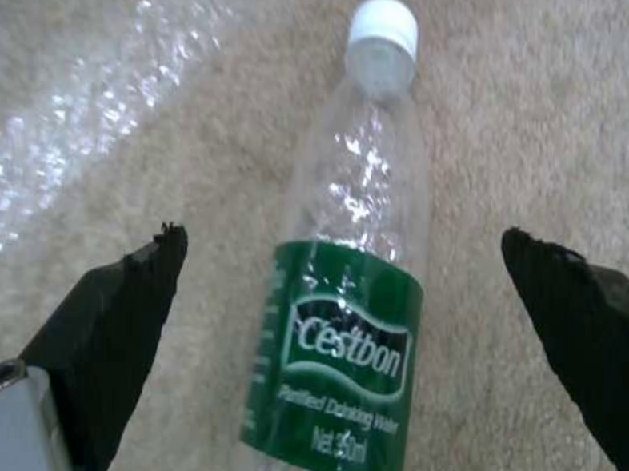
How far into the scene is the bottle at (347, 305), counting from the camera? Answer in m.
0.127
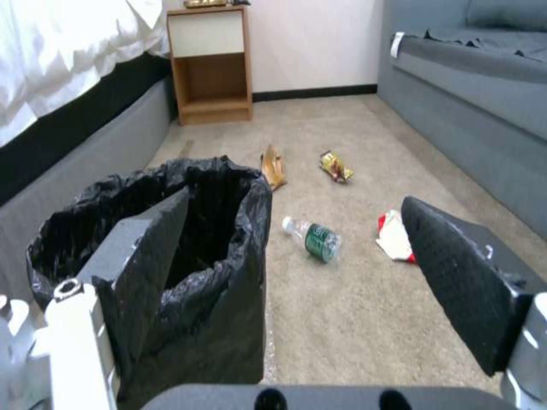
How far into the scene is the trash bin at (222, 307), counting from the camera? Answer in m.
0.264
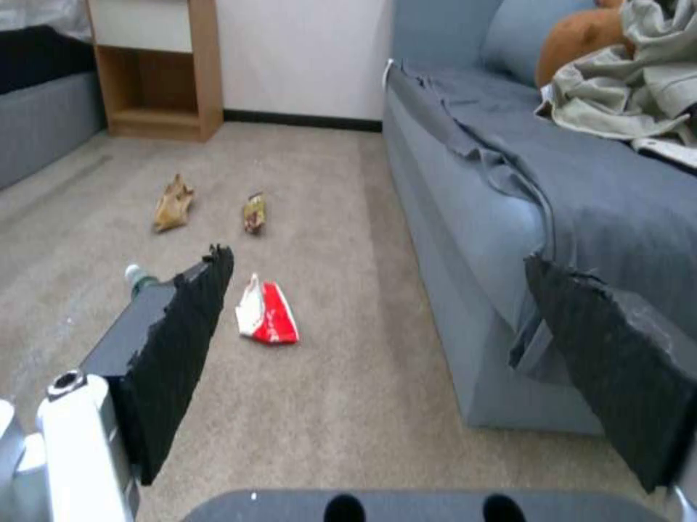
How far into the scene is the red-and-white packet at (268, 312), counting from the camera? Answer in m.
0.728
